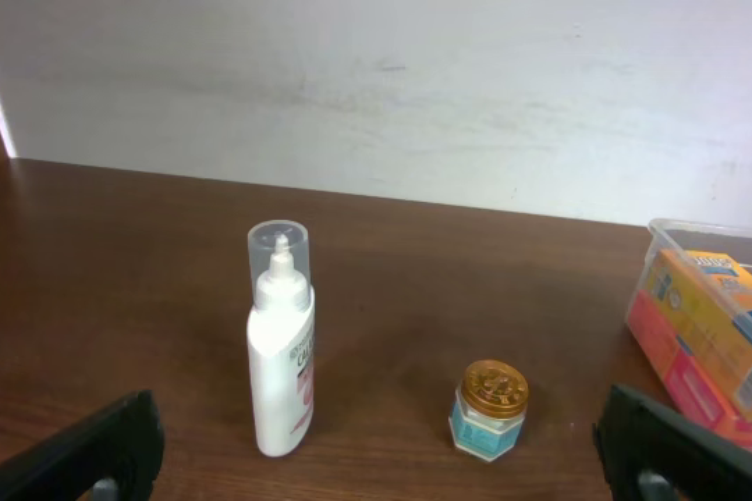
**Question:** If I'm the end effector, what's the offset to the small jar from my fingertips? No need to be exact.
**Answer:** Roughly 61 mm to the right, 134 mm down and 126 mm forward.

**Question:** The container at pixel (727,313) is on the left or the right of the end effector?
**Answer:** I'd say right.

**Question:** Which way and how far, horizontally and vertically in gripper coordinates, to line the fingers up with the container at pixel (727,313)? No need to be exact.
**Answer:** To line the gripper up with the container at pixel (727,313) in its own frame, it should move 231 mm to the right and 98 mm down.

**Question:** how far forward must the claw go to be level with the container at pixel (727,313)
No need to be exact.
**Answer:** That'd be 182 mm.

